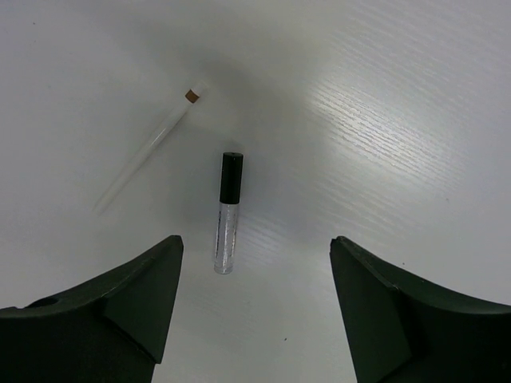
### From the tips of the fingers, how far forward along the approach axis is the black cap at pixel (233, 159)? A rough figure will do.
0.07 m.

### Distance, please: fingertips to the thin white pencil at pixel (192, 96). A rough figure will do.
0.11 m.

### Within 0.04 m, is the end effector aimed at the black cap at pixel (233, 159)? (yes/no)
Yes.

